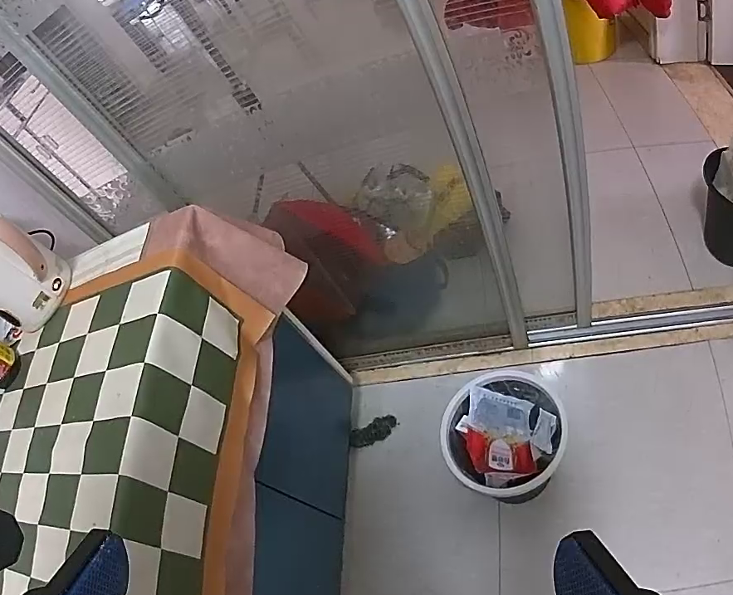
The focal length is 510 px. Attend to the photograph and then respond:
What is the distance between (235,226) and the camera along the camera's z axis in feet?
2.715

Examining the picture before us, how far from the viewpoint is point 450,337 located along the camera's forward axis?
1.316 metres

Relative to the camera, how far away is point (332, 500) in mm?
1052

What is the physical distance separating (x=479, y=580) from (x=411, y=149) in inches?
35.67

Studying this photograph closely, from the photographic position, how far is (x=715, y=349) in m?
1.098

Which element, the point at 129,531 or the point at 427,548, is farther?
the point at 427,548

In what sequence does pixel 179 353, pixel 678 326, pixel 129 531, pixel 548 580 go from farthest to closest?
pixel 678 326 > pixel 548 580 > pixel 179 353 > pixel 129 531

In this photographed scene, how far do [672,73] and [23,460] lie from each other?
237.7 centimetres

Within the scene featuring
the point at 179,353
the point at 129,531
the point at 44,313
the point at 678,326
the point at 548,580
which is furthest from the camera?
the point at 678,326

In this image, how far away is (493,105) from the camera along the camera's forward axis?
0.775m

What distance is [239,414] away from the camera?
28.42 inches

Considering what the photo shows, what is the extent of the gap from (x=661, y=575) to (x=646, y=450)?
29.5 centimetres

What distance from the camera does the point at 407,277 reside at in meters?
1.126

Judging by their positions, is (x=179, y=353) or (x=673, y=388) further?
(x=673, y=388)

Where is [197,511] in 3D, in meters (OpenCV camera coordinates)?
(-0.222, 0.275, 0.607)

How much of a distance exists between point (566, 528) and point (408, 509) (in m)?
0.386

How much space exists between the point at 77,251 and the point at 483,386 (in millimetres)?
896

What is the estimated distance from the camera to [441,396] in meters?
1.312

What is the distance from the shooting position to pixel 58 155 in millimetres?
822

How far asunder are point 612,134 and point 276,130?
4.345ft

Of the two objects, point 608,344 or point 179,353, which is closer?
point 179,353

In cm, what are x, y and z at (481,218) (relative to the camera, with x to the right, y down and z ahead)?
(20.8, -14.8, 92.5)

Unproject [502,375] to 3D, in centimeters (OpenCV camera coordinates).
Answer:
(27.2, 14.9, 99.7)
